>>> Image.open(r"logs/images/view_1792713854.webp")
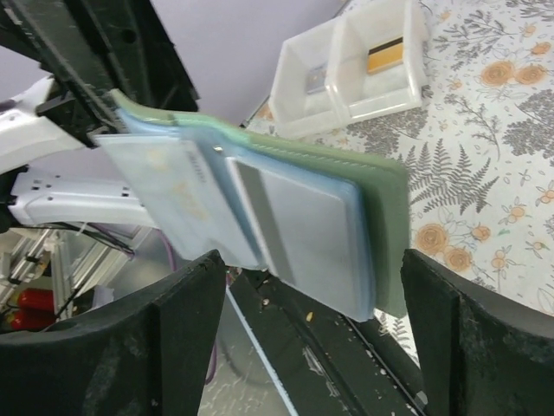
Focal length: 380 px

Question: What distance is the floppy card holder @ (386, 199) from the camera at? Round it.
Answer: 13 cm

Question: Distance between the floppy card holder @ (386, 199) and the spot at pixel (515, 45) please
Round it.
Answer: 48 cm

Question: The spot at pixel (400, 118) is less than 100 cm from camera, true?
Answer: yes

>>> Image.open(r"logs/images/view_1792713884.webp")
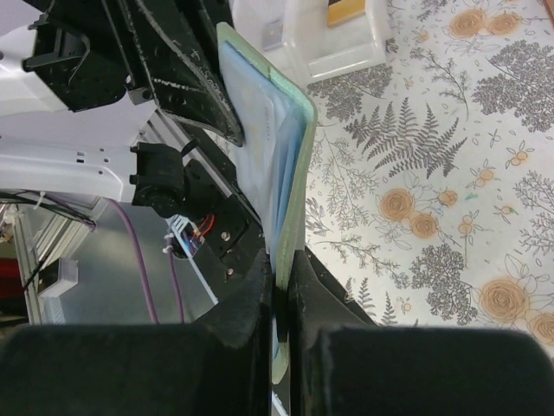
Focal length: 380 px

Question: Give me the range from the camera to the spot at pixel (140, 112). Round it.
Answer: 80 cm

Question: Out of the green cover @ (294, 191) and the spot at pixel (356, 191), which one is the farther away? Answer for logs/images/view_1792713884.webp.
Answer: the spot at pixel (356, 191)

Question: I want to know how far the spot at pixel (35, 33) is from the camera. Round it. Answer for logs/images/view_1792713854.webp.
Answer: 22 cm

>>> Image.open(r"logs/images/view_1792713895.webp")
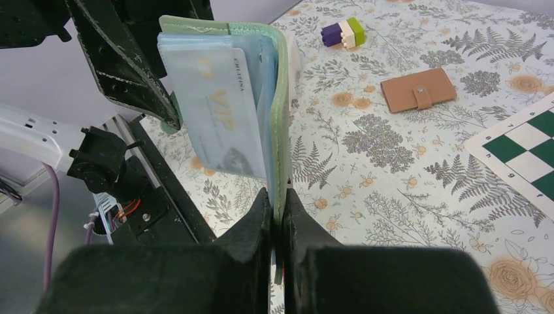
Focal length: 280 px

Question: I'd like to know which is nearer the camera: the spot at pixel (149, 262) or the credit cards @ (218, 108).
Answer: the spot at pixel (149, 262)

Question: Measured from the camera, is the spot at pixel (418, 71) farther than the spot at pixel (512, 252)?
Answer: yes

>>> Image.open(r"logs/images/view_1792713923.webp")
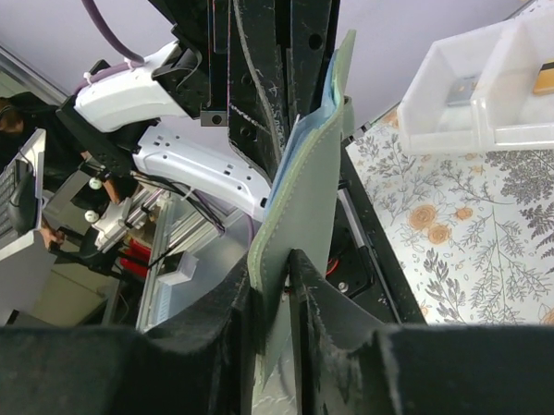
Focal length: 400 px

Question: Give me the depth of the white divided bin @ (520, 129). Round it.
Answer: 45 cm

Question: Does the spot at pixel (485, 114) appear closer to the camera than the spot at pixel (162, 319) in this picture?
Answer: yes

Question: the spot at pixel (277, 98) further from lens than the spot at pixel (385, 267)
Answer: no

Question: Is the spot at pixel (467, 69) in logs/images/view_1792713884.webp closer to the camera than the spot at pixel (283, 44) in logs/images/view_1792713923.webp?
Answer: no

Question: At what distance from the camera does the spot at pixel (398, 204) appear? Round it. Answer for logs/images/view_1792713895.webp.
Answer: 39 cm

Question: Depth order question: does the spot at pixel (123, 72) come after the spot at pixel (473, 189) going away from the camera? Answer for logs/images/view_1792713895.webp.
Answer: no

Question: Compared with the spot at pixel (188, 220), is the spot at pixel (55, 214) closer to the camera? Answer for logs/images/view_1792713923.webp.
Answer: yes

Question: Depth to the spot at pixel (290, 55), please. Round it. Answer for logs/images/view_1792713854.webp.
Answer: 66 cm

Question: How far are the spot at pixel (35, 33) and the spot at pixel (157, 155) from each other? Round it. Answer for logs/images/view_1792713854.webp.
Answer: 12 cm

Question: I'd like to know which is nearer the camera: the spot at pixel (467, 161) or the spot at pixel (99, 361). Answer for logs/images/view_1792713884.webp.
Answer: the spot at pixel (99, 361)

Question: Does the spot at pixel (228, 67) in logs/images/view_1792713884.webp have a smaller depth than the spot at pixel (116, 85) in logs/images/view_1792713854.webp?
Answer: yes

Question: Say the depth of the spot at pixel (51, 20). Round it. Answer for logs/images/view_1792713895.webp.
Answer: 26 cm

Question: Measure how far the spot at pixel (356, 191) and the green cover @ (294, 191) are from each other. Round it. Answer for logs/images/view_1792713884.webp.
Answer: 36 cm

